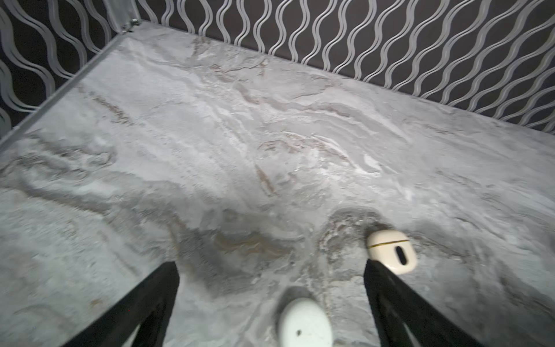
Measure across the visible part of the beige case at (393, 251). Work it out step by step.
Physical size ~ 5.3 cm
Edges: (370, 257), (412, 247)
Apparent size = sqrt((412 - 370)**2 + (257 - 247)**2) = 43 px
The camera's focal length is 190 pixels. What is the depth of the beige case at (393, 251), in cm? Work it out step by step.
Distance = focal length * physical size / apparent size = 190 * 5.3 / 43 = 23.4 cm
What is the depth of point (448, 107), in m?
0.476
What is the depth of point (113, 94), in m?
0.286
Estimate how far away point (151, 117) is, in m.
0.279
